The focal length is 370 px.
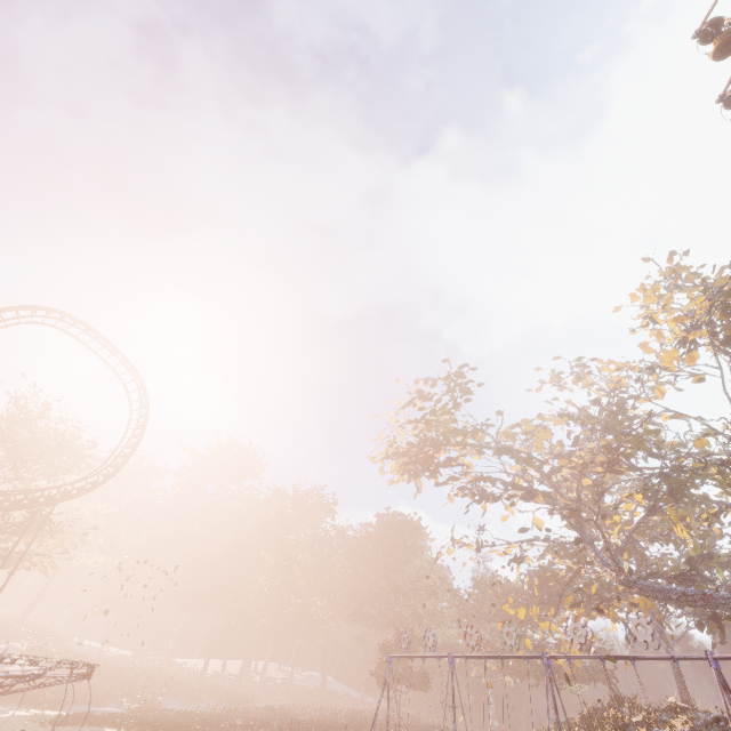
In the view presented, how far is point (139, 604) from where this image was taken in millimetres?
61094

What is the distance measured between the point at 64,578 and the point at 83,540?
198 ft

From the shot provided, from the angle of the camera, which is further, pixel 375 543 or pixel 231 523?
pixel 231 523

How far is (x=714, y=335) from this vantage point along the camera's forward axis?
86.8 ft

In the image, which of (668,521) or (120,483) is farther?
(120,483)

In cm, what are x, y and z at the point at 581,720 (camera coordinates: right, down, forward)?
(1539, 2521, 2598)

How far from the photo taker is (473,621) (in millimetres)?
61344

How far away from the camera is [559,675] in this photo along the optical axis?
41.8m

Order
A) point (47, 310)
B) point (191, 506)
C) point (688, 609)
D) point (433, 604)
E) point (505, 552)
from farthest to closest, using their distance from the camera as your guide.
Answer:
point (191, 506) → point (433, 604) → point (688, 609) → point (505, 552) → point (47, 310)

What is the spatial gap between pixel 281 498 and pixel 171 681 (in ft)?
108

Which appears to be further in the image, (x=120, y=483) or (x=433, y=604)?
(x=120, y=483)

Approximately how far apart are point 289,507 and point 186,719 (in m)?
45.7

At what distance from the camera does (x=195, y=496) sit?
245ft

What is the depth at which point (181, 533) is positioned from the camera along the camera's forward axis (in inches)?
2530

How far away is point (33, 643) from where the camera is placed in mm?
44094

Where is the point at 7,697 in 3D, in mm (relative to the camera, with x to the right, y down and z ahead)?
(-30156, 27944, 30781)

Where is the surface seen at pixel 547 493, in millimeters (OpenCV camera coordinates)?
(11822, 8339, 23719)

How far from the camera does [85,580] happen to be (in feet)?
242

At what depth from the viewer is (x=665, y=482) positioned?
23109mm

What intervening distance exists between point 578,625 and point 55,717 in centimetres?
3253

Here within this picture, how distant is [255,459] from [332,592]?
32.1 meters

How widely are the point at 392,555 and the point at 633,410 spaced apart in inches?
1832

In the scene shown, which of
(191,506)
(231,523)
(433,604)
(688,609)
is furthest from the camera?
(231,523)
